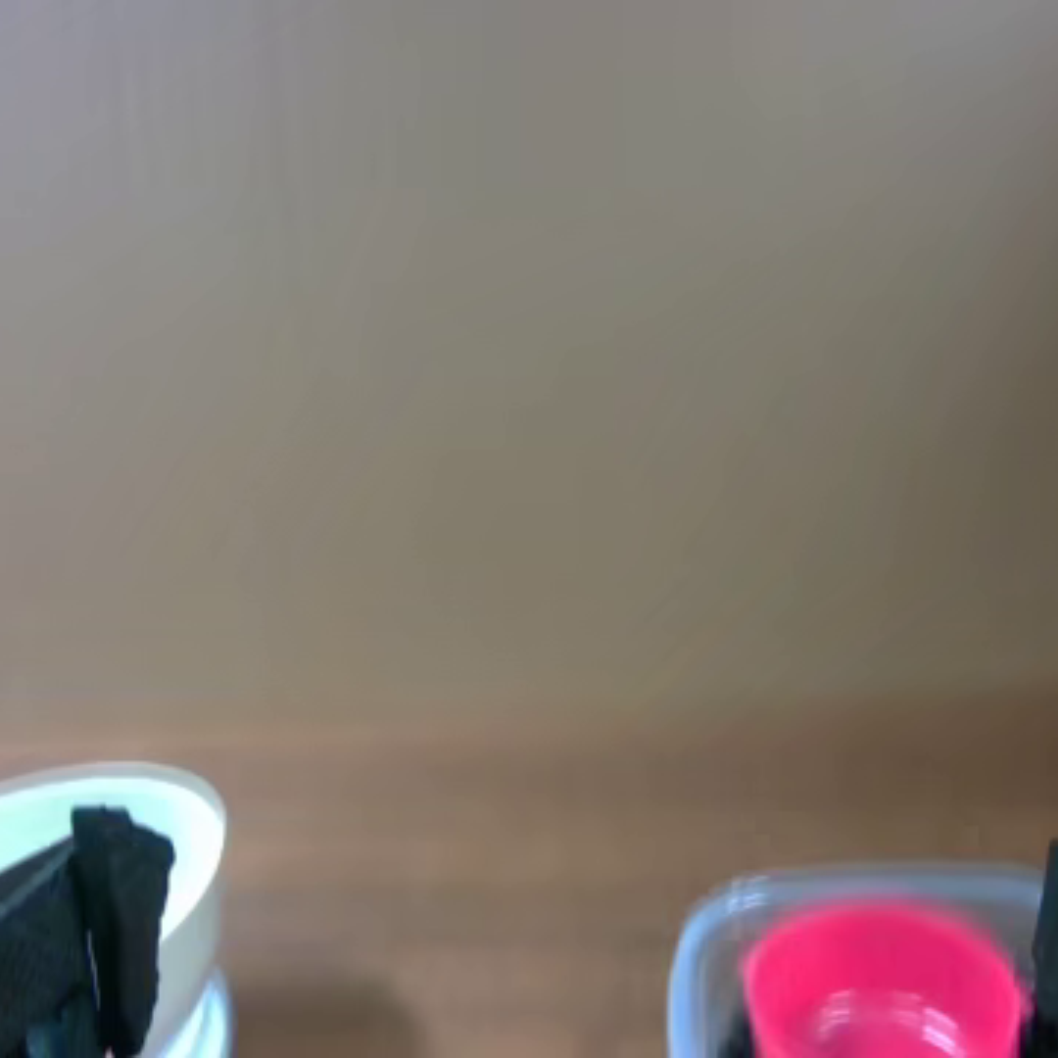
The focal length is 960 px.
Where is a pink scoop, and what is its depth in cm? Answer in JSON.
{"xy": [880, 980], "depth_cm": 34.9}
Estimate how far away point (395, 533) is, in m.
0.645
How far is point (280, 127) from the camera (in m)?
0.569
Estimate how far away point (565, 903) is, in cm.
47.9
